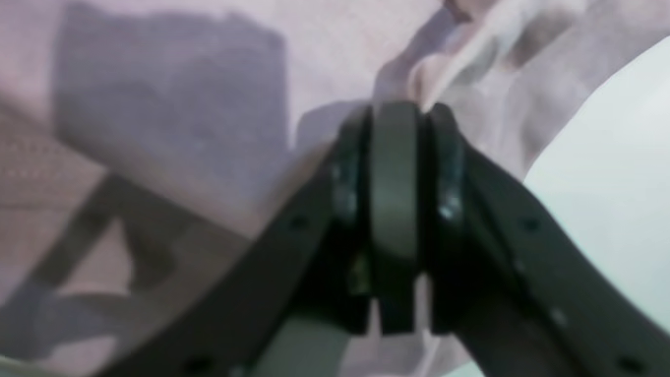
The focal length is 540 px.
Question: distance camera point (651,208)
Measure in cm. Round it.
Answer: 18 cm.

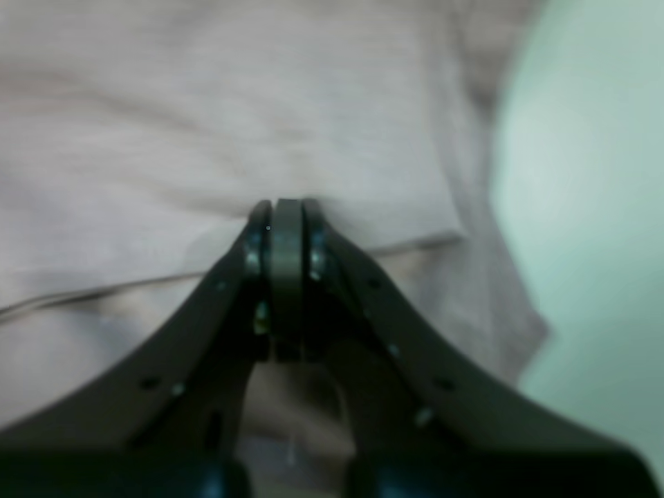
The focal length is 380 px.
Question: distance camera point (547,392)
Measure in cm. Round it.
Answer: 15 cm.

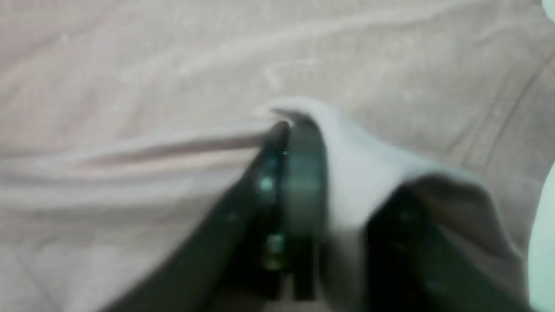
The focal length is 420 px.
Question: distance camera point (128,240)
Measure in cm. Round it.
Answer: 17 cm.

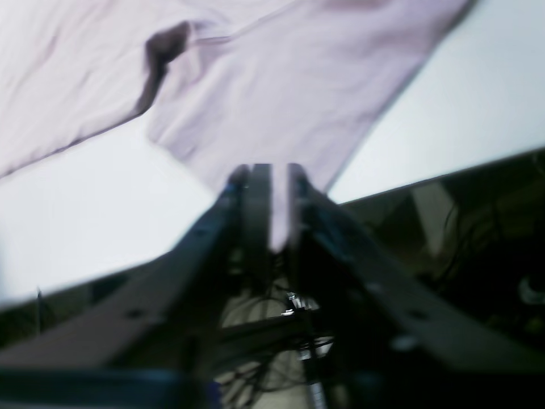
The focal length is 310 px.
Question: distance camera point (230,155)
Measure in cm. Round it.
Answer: 22 cm.

